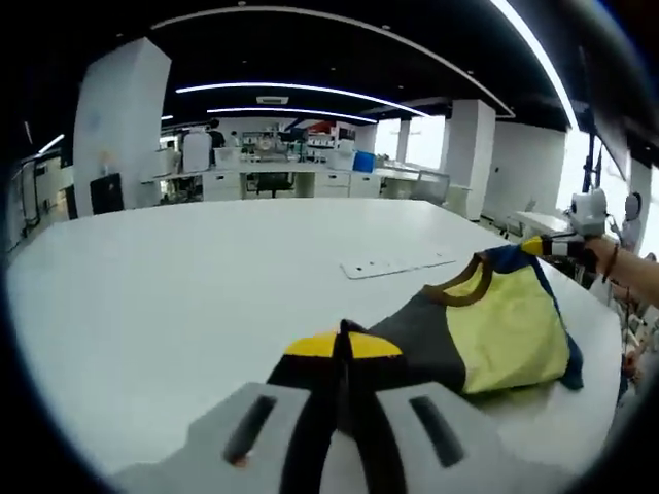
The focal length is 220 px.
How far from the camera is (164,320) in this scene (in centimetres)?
22.1

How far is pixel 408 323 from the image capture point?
0.850 feet

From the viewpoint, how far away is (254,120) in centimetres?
557.5

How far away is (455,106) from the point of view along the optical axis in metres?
3.588

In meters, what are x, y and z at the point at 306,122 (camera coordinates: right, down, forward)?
(-1.033, -3.770, 6.074)

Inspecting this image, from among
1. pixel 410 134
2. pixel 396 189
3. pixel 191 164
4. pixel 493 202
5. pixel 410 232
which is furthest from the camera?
pixel 410 134

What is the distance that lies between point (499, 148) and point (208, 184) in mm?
5726

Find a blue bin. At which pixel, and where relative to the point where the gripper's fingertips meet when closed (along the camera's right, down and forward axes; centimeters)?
(362,162), offset (29.2, -103.3, 239.5)

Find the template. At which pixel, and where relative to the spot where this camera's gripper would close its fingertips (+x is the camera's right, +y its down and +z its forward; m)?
(396, 266), offset (0.124, -0.001, 0.323)

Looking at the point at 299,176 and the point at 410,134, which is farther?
the point at 410,134

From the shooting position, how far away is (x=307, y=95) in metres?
5.060

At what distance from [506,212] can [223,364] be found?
5.465 m

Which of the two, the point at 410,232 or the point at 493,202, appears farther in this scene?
the point at 493,202

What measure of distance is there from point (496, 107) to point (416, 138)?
8.938ft

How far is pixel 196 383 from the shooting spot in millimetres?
157

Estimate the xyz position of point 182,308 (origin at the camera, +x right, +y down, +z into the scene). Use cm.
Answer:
(-23.5, 9.9, 25.5)

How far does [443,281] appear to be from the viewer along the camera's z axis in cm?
40.4

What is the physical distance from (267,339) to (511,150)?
5683 mm

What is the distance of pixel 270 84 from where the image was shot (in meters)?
3.723
